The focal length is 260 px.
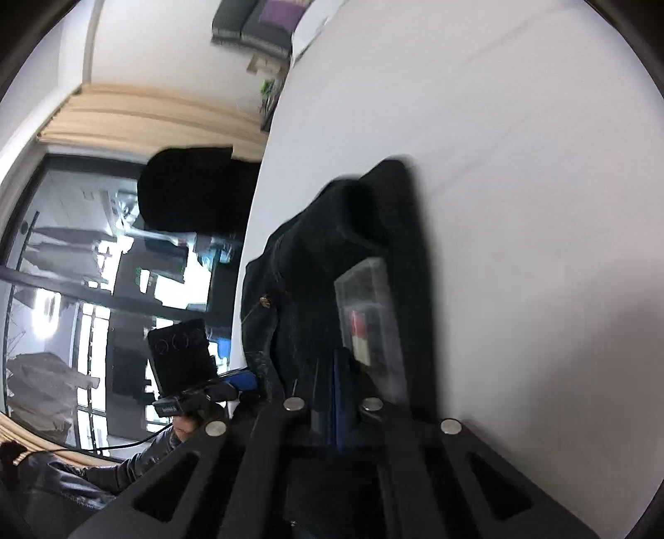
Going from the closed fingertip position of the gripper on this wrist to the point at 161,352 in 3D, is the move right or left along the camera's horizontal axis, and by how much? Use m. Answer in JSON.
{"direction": "left", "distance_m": 0.190}

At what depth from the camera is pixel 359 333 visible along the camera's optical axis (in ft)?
0.404

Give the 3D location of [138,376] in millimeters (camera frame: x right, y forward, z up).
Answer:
(-1977, 1935, -917)

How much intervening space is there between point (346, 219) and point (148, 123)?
1.987 meters

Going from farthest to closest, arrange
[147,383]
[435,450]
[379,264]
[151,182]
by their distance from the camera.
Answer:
[147,383]
[151,182]
[379,264]
[435,450]

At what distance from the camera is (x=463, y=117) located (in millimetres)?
95

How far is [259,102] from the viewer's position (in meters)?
1.599

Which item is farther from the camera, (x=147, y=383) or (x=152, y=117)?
(x=147, y=383)

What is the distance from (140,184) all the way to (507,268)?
1.650 metres

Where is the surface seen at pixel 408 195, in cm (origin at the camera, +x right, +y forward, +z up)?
(3.9, 12.1, 4.6)

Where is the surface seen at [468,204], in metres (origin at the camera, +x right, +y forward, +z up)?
(0.056, 0.092, 0.034)

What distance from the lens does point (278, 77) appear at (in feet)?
4.406

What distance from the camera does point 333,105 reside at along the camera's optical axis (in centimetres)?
26.3

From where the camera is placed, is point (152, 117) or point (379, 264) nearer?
point (379, 264)

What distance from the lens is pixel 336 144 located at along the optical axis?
0.227m

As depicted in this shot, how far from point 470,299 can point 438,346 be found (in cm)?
2.4

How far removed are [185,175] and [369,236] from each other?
148.9 cm

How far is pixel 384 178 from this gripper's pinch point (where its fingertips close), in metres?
0.100

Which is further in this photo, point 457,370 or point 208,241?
point 208,241

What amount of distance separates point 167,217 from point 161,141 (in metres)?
0.602

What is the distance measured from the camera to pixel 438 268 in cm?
10.3

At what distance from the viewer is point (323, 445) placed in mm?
68

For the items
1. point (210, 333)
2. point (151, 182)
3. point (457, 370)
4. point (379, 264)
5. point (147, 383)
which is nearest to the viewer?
point (457, 370)

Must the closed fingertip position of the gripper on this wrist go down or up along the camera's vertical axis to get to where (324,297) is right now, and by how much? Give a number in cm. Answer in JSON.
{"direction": "up", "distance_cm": 3.0}

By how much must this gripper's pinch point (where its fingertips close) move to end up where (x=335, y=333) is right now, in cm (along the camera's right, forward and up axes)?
(0.0, 1.3, 1.0)

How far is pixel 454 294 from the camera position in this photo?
3.69 inches

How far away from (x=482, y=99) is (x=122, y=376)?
9.862 ft
